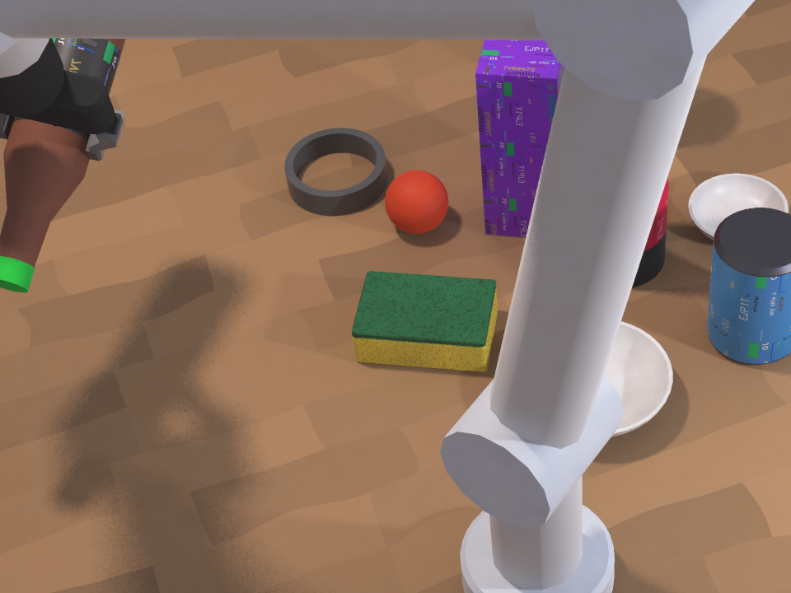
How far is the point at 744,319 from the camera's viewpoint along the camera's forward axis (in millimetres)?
1279

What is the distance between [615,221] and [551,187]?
0.122 feet

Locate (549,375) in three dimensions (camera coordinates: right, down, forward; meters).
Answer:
(0.090, 0.046, 0.965)

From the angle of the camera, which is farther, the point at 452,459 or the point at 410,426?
the point at 410,426

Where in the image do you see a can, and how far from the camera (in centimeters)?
[751, 287], 125.0 centimeters

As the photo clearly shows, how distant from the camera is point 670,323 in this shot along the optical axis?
4.447ft

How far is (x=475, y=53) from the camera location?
1.615m

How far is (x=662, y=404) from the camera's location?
126.2 cm

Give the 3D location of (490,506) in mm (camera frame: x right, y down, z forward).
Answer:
(62, 137, 1075)

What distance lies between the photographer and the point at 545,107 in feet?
4.339

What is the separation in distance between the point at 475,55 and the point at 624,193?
0.804 m

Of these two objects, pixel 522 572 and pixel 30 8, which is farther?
pixel 522 572

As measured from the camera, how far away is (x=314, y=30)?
82.6 centimetres

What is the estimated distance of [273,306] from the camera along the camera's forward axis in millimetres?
1406

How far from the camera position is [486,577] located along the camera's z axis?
3.812 feet

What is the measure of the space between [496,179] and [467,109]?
0.608 ft

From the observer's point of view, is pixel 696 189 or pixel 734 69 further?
pixel 734 69

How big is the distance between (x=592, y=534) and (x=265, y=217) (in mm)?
464
